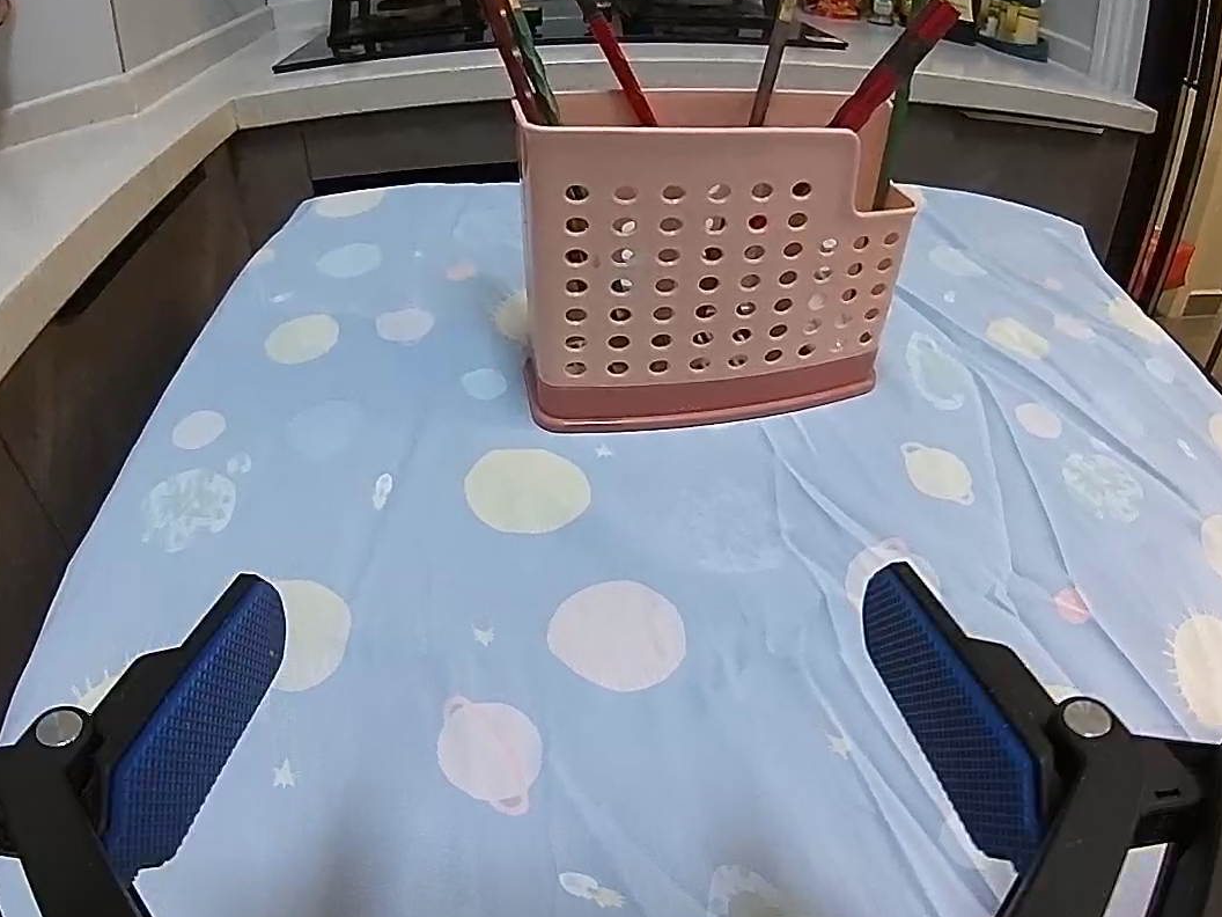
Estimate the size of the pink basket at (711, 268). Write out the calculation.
True size ≈ 15.8 cm
Opposite edges: (713, 92), (727, 420)
Apparent size = √((727 - 713)² + (420 - 92)²) = 328 px
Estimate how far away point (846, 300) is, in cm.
32.4
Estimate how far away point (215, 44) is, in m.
0.927
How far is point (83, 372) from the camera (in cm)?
46.1
